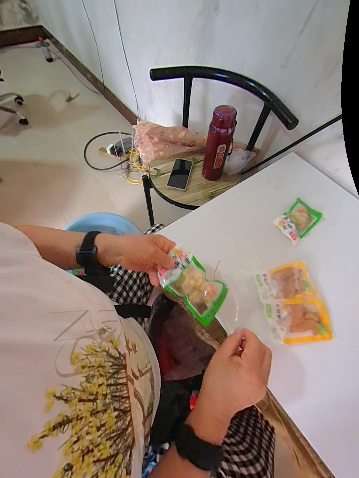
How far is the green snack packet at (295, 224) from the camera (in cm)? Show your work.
Endpoints: (283, 234), (311, 207)
Actual size ~ 10.0 cm
Size in the image = sqrt((311 - 283)**2 + (234 - 207)**2) = 39 px
Focal length ~ 180 px
Depth = focal length * actual size / size in the image = 180 * 10.0 / 39 = 46.2 cm
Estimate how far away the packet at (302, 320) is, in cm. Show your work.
Endpoints: (267, 320), (330, 320)
Actual size ~ 12.6 cm
Size in the image = 330 - 267 = 63 px
Depth = focal length * actual size / size in the image = 180 * 12.6 / 63 = 36.0 cm
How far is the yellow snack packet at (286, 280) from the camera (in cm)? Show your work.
Endpoints: (255, 281), (312, 281)
Actual size ~ 12.4 cm
Size in the image = 312 - 255 = 57 px
Depth = focal length * actual size / size in the image = 180 * 12.4 / 57 = 39.2 cm
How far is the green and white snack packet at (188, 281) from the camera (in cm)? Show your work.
Endpoints: (169, 254), (223, 302)
Actual size ~ 12.5 cm
Size in the image = sqrt((223 - 169)**2 + (302 - 254)**2) = 72 px
Depth = focal length * actual size / size in the image = 180 * 12.5 / 72 = 31.2 cm
